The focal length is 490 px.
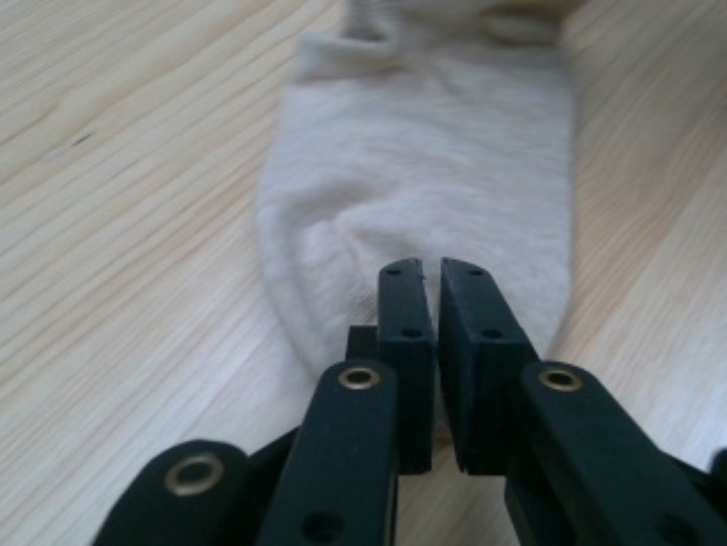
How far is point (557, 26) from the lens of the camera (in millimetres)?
157

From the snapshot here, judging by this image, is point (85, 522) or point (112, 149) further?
point (112, 149)

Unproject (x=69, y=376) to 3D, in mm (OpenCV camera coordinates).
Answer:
(-70, 25, 120)

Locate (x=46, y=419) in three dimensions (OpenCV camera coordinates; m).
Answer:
(-0.073, 0.034, 0.115)

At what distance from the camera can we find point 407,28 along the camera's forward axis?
150mm

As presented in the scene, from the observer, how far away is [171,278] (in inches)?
5.17

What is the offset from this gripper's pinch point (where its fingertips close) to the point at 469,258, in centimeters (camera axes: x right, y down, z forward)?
(0.9, -1.1, -0.9)

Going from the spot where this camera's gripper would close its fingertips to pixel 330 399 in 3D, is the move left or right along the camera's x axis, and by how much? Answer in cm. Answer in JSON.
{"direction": "left", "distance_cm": 1.8}

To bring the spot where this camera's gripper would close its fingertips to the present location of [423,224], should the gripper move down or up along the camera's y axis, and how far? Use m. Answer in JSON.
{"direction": "up", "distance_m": 0.019}

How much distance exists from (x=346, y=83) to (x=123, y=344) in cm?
9.8

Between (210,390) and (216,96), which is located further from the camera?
(216,96)

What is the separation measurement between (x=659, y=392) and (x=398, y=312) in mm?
66

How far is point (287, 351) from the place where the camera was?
0.364 feet

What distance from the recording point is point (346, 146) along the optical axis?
5.05 inches

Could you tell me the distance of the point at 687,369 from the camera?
10.6 cm

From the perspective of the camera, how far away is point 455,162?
0.124m

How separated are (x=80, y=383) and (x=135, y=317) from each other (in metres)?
0.019

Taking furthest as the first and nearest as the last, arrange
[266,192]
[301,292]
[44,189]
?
[44,189]
[266,192]
[301,292]

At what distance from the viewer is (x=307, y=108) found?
0.148 m

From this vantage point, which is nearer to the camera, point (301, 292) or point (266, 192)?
point (301, 292)

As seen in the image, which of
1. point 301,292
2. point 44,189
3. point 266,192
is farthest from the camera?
point 44,189

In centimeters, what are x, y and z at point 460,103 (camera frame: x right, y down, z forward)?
(2.8, -4.8, 14.0)

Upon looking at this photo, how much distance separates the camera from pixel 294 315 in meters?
0.102

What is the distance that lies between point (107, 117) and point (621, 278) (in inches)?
6.35

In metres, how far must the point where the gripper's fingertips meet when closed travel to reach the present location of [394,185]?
0.030

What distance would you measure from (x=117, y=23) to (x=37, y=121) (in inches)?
2.03

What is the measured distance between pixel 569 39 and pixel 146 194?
14.3 centimetres
